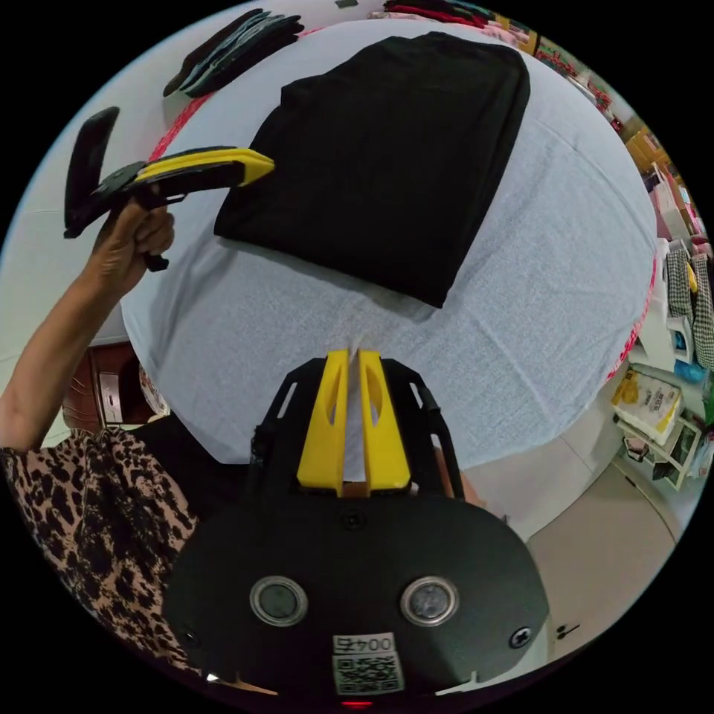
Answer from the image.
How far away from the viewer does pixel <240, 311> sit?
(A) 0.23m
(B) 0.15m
A

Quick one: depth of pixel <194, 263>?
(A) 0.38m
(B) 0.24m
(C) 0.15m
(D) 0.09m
B

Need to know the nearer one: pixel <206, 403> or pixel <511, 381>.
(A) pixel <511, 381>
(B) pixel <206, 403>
A

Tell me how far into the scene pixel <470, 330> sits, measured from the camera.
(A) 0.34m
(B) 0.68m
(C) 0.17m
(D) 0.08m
C

